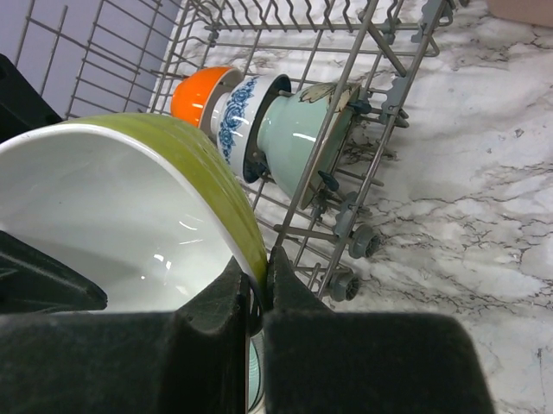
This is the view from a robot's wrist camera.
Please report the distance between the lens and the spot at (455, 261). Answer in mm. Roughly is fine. Roughly 299 millimeters.
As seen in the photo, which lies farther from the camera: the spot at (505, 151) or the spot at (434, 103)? The farther one is the spot at (434, 103).
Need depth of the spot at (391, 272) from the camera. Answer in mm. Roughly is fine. 332 millimeters.
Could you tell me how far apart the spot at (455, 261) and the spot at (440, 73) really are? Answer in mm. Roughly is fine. Around 187 millimeters, point to point.
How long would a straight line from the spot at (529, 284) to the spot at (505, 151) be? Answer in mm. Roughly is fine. Best guess: 112 millimeters.
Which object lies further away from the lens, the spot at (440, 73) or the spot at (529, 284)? The spot at (440, 73) is further.
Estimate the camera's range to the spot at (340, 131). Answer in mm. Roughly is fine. 333 millimeters from the camera.
